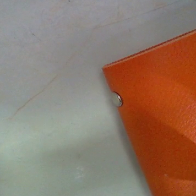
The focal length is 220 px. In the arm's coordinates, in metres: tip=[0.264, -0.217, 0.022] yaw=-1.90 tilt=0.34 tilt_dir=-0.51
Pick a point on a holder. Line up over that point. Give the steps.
Holder: pixel (191, 113)
Where the gripper would land: (95, 159)
Error right in the picture ≈ 0.039 m
Error up in the picture ≈ 0.023 m
Picture right, in the arm's axes = (cos(yaw), sin(yaw)) = (cos(-1.90), sin(-1.90)) = (-0.323, -0.946)
Picture up, in the arm's axes = (-sin(yaw), cos(yaw)) = (0.946, -0.323)
Move = error right * picture right + error up * picture up = 0.039 * (-0.323, -0.946) + 0.023 * (0.946, -0.323) = (0.009, -0.044) m
Target = tip + move = (0.264, -0.217) + (0.009, -0.044) = (0.273, -0.261) m
Distance to move = sqrt(0.009^2 + (-0.044)^2) = 0.045 m
Lined up before the move (within 0.02 m)? 0.045 >= 0.02, so no
